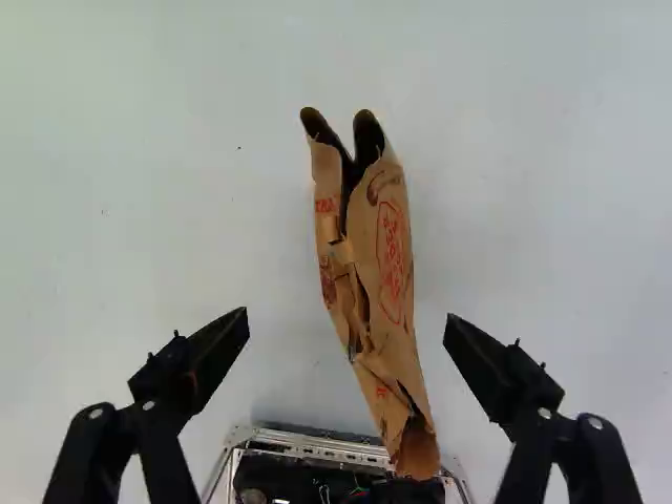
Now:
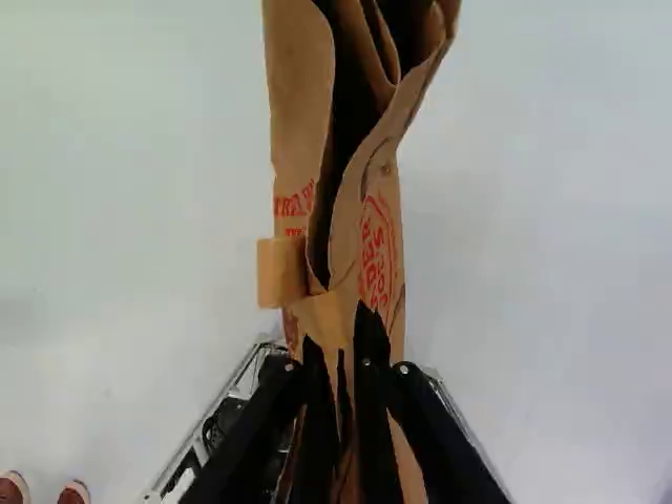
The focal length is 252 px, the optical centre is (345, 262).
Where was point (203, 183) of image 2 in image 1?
[146, 238]
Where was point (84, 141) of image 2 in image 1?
out of view
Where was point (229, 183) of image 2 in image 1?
[179, 237]
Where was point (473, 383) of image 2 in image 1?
[498, 455]
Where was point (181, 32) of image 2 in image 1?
[95, 39]
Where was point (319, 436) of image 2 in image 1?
on the gripper
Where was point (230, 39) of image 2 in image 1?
[160, 43]
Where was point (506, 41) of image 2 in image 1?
[543, 22]
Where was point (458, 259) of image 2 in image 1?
[480, 316]
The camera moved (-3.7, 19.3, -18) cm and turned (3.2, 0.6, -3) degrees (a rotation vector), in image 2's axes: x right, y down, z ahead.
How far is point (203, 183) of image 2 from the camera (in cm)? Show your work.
Match in image 1: (146, 238)
Lens distortion: small
With the camera's turn undone = (146, 238) rotated by (-3.2, -0.6, 3) degrees = (144, 242)
Disparity in x = 144 - 203 = -59 px
Pixels from centre = 144 - 345 = -201 px
Depth = (focal length * move right - pixels from centre * move ahead) / disparity = (252 * (-3.7) - (-201) * (-18)) / (-59) = (-932.4 - 3618) / (-59) = -4550.4 / (-59) = 77.1 cm
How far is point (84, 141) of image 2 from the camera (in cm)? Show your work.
Match in image 1: out of view, so can't triangulate
Estimated depth: about 74.4 cm
